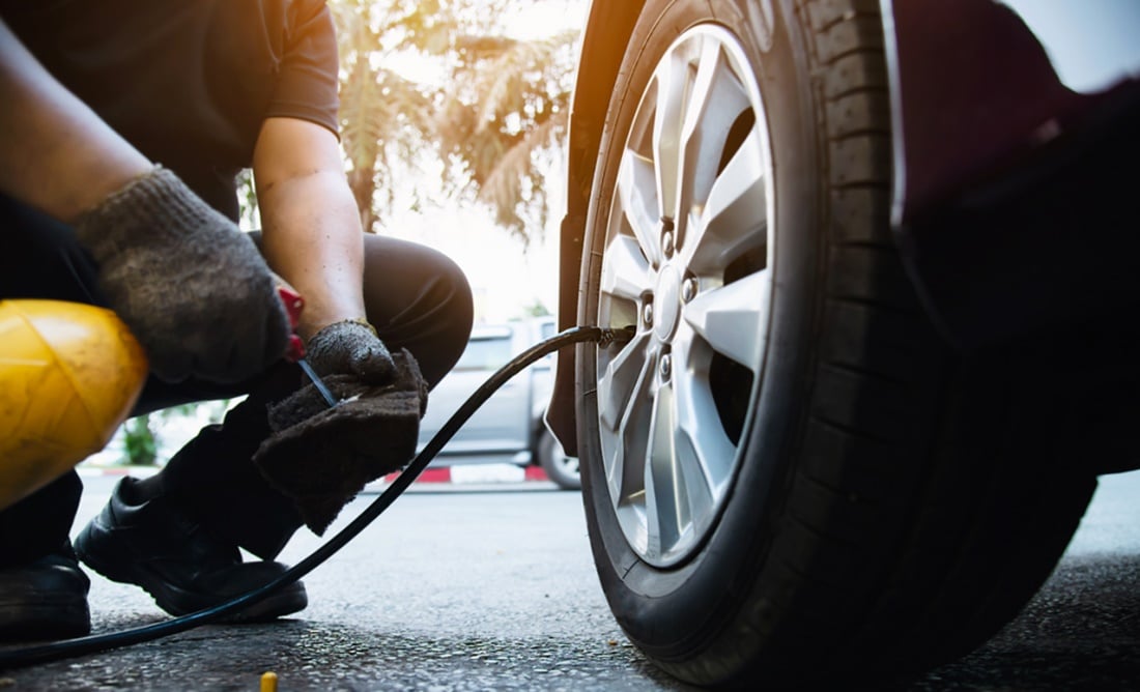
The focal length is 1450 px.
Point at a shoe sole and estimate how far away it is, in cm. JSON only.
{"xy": [194, 600], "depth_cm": 151.4}
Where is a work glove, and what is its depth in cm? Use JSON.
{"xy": [184, 281], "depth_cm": 111.7}
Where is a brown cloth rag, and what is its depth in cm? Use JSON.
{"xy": [342, 440], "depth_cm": 123.6}
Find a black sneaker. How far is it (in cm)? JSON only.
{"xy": [178, 559], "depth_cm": 153.0}
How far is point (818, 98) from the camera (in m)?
1.033
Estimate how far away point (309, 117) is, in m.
1.514
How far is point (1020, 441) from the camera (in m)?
0.990
